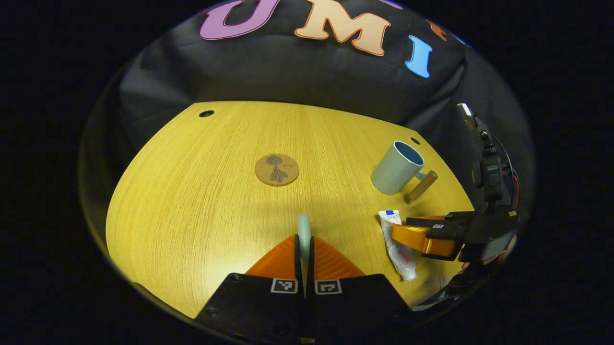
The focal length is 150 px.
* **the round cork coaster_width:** 3.1 inches
